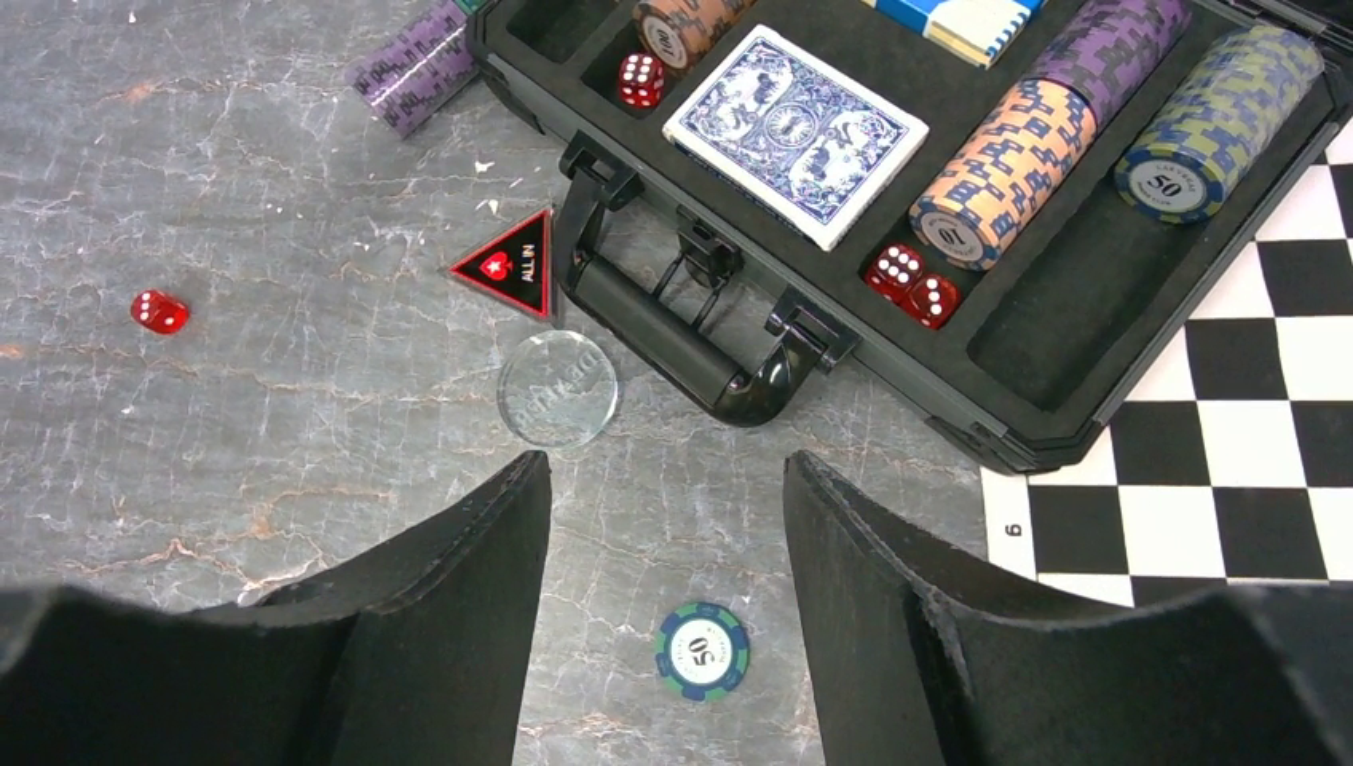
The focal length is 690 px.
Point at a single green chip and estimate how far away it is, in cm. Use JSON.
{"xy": [702, 648], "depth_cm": 29.6}
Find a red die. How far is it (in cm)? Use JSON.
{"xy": [158, 310], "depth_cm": 35.6}
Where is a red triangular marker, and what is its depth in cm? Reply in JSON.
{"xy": [508, 265], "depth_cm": 34.7}
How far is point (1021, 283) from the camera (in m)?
0.289
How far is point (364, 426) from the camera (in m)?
0.343
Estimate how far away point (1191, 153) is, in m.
0.253
